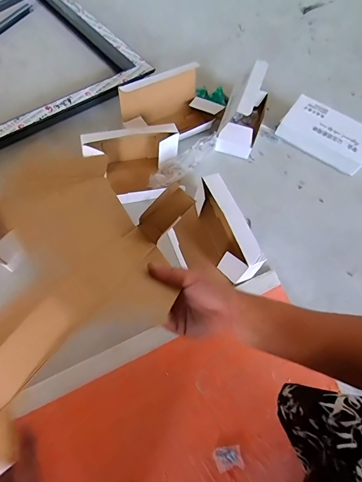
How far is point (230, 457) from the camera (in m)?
0.510
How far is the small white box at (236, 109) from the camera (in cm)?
83.7
